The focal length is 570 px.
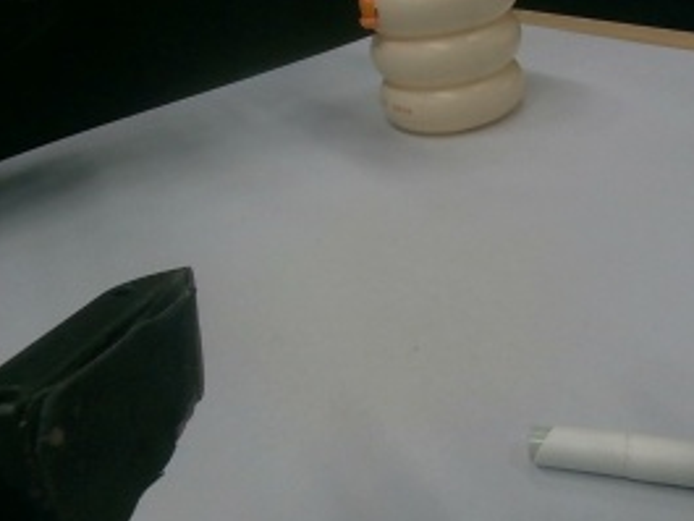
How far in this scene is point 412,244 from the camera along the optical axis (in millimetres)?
284

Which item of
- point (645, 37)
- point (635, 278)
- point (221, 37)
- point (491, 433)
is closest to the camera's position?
point (491, 433)

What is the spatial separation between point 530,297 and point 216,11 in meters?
0.55

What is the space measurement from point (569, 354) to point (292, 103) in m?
0.36

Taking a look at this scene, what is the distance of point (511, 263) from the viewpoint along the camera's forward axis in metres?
0.25

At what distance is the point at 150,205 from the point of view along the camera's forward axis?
391 millimetres

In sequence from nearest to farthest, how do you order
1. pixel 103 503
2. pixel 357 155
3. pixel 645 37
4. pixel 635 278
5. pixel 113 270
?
pixel 103 503, pixel 635 278, pixel 113 270, pixel 357 155, pixel 645 37

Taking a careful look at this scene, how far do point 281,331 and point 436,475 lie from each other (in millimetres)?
102

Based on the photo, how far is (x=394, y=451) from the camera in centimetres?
18.8

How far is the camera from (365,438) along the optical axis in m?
0.20

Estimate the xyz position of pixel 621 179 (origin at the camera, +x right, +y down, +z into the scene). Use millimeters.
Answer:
(147, -43, 288)

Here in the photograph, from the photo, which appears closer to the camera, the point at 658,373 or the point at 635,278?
the point at 658,373

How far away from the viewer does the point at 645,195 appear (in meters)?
0.27

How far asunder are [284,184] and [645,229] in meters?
0.22

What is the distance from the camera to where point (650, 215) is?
0.845 feet

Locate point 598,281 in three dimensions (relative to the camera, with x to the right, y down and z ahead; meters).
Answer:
(0.107, 0.009, 0.230)

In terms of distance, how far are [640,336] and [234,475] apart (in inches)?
6.02

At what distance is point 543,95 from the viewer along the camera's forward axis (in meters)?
0.40

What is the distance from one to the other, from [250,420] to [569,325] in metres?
0.13

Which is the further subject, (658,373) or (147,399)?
(658,373)

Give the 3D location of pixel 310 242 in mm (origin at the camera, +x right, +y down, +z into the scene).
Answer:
(-18, -10, 309)

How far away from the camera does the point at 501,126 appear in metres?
0.37

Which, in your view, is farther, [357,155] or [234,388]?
[357,155]
